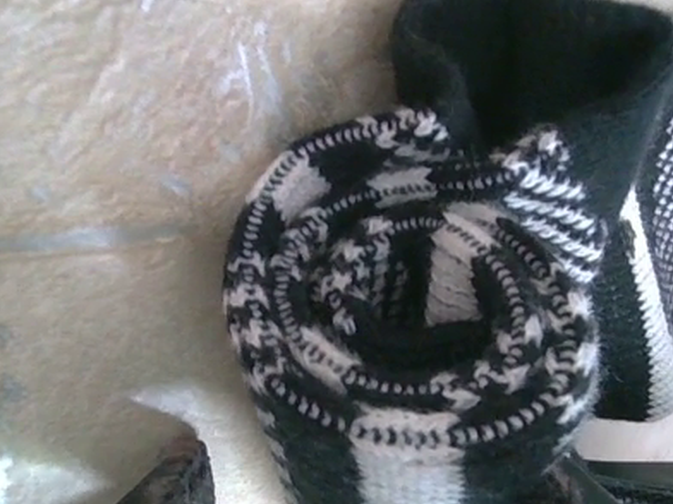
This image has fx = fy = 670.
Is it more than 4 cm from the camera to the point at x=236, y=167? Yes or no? Yes
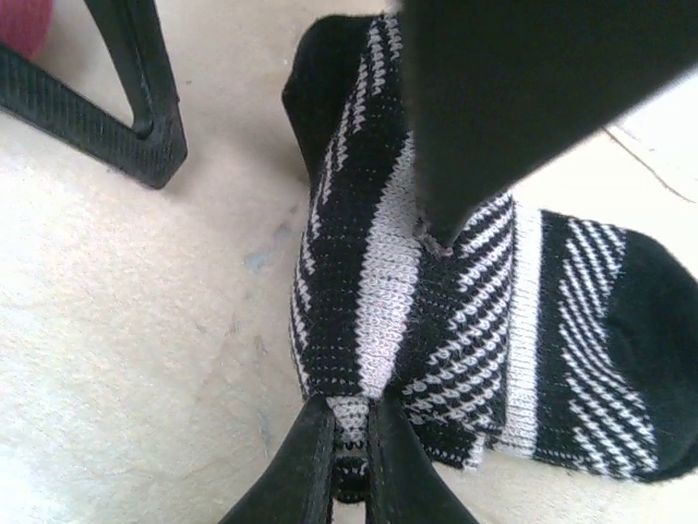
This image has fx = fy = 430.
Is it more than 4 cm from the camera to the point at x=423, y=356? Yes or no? Yes
